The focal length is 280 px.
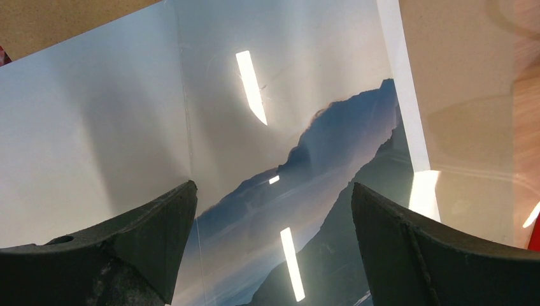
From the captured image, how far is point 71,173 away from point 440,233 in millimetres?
154

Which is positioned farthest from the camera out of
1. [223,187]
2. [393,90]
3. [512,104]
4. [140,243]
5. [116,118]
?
[512,104]

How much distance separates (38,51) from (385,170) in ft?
0.680

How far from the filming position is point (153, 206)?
0.104m

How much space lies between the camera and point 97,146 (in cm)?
12.9

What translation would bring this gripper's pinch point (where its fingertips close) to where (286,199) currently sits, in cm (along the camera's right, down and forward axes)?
(0.9, 1.0, 2.8)

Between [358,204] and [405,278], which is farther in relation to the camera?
[358,204]

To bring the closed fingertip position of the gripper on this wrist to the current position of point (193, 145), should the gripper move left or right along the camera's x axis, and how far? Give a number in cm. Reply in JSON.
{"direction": "left", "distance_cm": 4.2}

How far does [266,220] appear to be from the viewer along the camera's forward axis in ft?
0.577

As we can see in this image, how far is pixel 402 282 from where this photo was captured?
0.294 feet

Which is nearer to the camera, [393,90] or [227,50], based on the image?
[227,50]

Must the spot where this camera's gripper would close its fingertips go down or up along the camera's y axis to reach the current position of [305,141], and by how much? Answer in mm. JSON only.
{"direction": "up", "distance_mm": 26}

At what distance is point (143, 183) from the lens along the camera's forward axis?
0.142m

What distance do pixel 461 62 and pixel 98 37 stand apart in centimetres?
23.1

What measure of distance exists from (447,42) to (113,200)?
9.19 inches

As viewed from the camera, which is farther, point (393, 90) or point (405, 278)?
point (393, 90)

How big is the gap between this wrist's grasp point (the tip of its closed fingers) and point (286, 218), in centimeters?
4.1

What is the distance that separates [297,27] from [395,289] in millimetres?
131

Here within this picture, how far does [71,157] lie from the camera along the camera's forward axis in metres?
0.127

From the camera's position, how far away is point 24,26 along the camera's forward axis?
10.8 cm

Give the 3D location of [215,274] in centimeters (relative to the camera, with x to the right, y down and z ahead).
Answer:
(-3.7, 7.5, 17.3)

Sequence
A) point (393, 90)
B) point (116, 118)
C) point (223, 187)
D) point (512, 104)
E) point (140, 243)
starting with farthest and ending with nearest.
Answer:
point (512, 104)
point (393, 90)
point (223, 187)
point (116, 118)
point (140, 243)

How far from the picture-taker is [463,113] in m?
0.217

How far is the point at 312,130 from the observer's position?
170 millimetres

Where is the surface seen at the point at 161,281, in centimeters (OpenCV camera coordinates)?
(-4.3, 4.8, 10.4)

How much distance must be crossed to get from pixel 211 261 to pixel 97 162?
8.6cm

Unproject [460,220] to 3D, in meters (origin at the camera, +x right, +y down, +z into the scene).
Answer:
(0.174, 0.061, 0.255)
